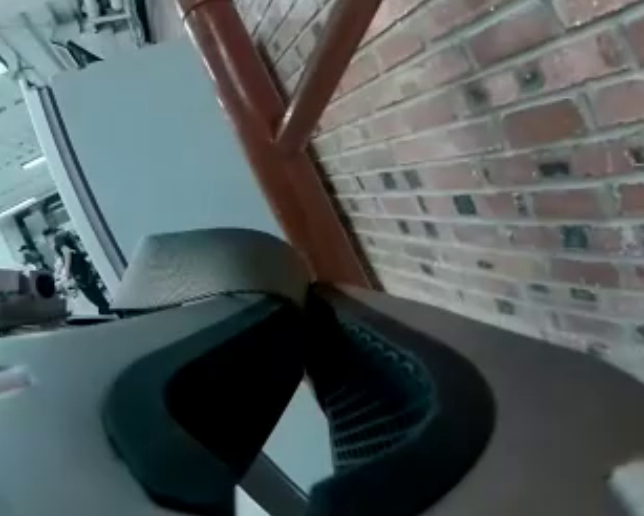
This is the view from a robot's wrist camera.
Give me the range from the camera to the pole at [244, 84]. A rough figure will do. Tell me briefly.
139 mm from the camera.
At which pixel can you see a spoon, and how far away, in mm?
I can't find the spoon in this picture.
